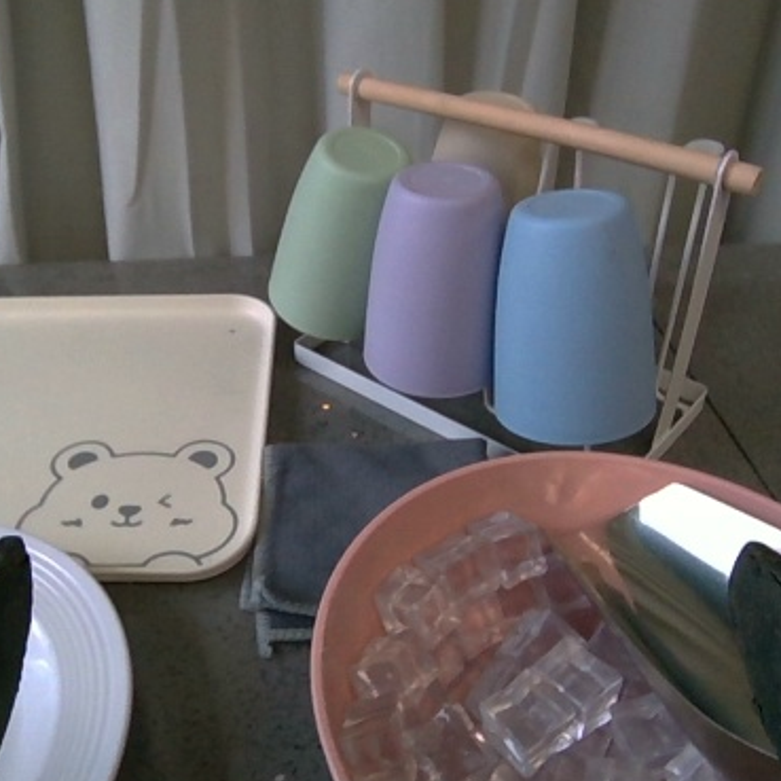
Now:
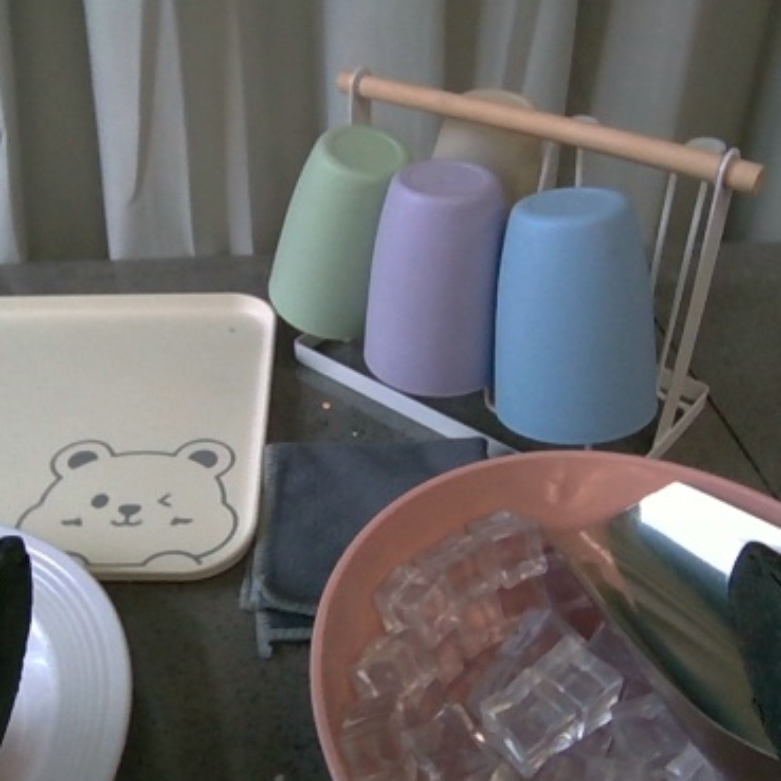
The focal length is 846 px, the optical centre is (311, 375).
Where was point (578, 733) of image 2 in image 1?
[578, 733]
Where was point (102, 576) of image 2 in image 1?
[103, 577]
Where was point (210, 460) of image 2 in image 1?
[210, 461]
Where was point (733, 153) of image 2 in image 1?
[731, 155]
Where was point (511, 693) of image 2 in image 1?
[510, 693]
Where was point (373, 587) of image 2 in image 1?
[373, 587]
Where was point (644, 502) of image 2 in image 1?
[643, 503]
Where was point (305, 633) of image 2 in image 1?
[305, 634]
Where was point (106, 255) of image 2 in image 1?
[106, 256]
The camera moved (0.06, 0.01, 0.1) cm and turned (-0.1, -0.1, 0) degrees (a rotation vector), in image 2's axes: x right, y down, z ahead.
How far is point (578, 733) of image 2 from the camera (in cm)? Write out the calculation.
Match in image 1: (578, 733)
Lens distortion: small
With the camera's turn undone = (578, 733) rotated by (0.1, 0.1, 0) degrees = (579, 731)
Shift in y = 731 - 733 = -2 px, too small to triangulate
Estimated depth ~ 26.8 cm
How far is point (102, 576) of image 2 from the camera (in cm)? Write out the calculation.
Match in image 1: (103, 577)
Lens distortion: small
With the camera's turn undone = (103, 577) rotated by (0.1, 0.1, 0) degrees = (105, 575)
Shift in x = 105 - 102 = 3 px, too small to triangulate
Estimated depth ~ 38.9 cm
